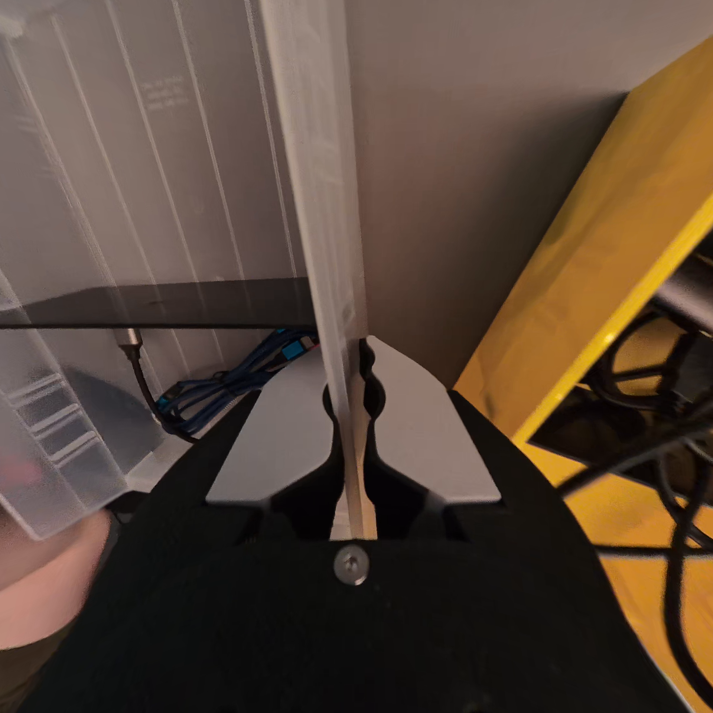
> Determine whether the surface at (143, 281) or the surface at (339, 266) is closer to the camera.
surface at (339, 266)
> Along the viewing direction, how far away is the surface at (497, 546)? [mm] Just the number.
56
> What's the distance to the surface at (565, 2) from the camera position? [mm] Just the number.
120
